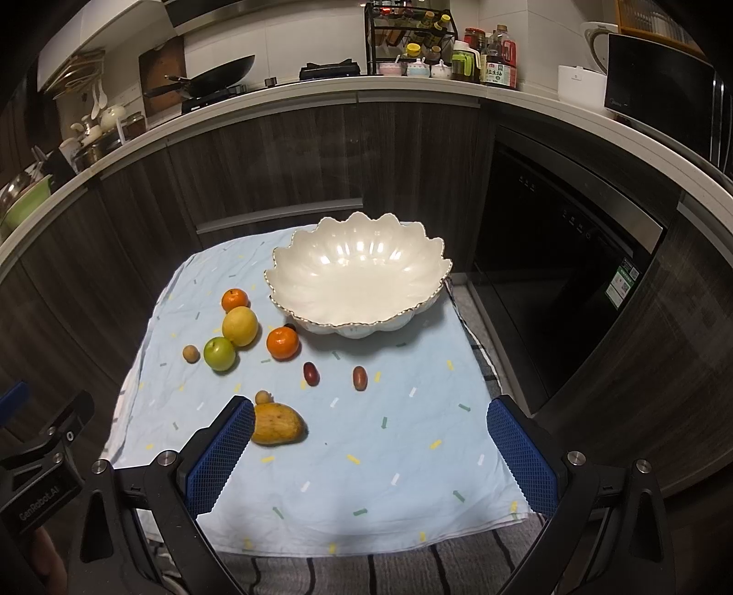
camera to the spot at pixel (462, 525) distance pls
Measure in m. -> 0.218m
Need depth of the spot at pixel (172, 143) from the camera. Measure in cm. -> 58.0cm
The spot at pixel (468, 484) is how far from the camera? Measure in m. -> 0.250m
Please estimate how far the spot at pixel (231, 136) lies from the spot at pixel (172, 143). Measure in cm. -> 20.8cm
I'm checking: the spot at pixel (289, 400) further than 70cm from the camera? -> No
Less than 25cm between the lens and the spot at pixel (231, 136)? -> No
